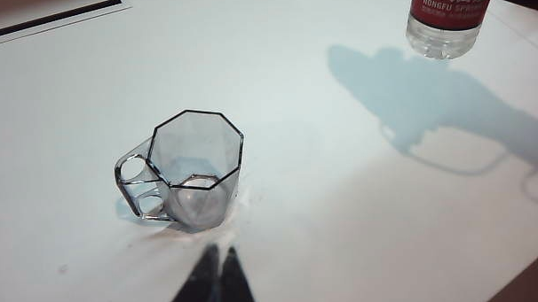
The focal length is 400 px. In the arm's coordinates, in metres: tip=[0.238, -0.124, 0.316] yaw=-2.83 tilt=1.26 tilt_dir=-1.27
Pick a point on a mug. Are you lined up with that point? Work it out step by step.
Mug: at (197, 166)
Where the gripper would land, going straight down: below the image
Offset right in the image ≈ -0.050 m
Offset up in the image ≈ 0.200 m
Image right, in the arm's axes = (cos(yaw), sin(yaw)) = (cos(-2.83), sin(-2.83)) = (-0.952, -0.307)
Image up, in the arm's axes = (-sin(yaw), cos(yaw)) = (0.307, -0.952)
Move = offset right · image right + offset up · image up = -0.050 · (-0.952, -0.307) + 0.200 · (0.307, -0.952) = (0.109, -0.175) m
Target = tip + move = (0.238, -0.124) + (0.109, -0.175) = (0.347, -0.299) m
Distance to move = √(0.109² + (-0.175)²) = 0.206 m
Lined up (within 0.02 m)? 0.206 ≥ 0.02, so no
